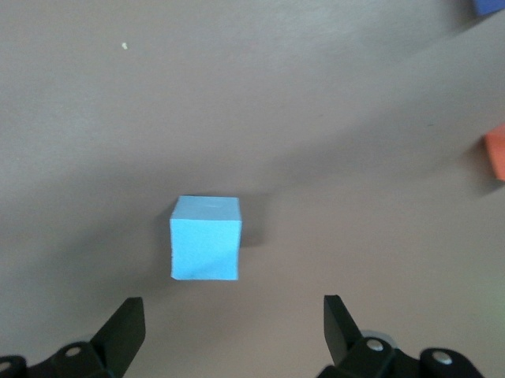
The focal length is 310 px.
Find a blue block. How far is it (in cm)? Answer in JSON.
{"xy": [206, 224], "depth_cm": 25.4}
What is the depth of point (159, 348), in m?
0.363
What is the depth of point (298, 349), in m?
0.383
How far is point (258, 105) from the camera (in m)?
0.290
